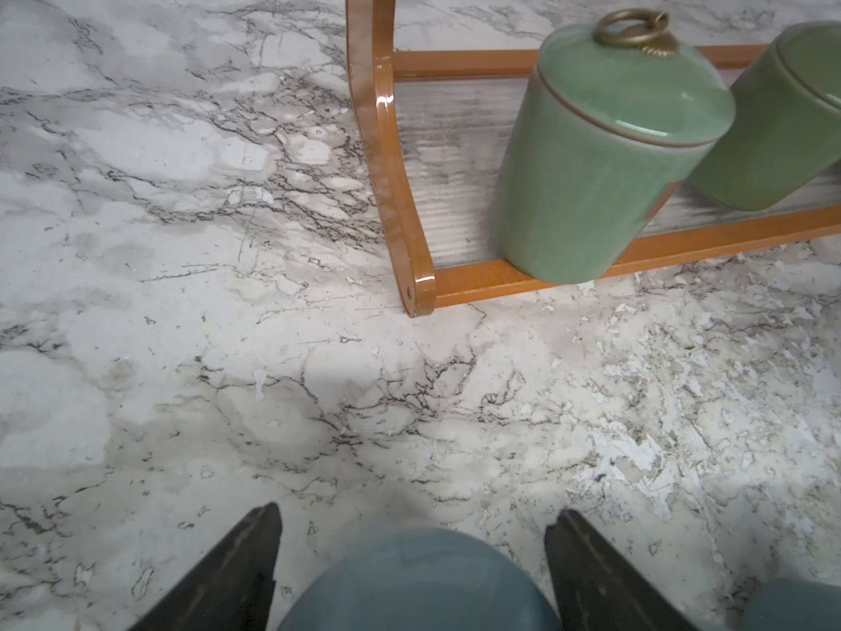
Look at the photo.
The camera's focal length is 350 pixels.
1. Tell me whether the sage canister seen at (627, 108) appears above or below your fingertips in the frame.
above
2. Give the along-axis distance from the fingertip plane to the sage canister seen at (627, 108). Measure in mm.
77 mm
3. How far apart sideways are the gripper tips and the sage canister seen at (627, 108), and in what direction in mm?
right: 75 mm
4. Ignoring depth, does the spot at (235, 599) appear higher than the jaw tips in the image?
no
